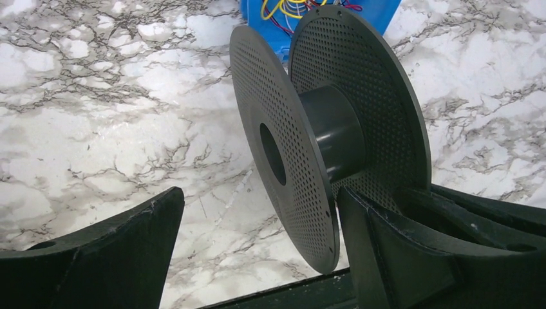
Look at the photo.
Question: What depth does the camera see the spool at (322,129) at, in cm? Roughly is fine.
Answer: About 19 centimetres from the camera.

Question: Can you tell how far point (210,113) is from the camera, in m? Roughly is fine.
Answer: Approximately 0.36 metres.

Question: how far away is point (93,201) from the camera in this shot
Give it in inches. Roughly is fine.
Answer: 14 inches.

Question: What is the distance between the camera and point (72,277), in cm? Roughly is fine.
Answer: Estimated at 7 centimetres.

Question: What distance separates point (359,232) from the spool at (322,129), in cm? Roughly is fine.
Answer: About 9 centimetres.

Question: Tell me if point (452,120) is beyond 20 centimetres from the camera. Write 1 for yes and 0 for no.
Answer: 1

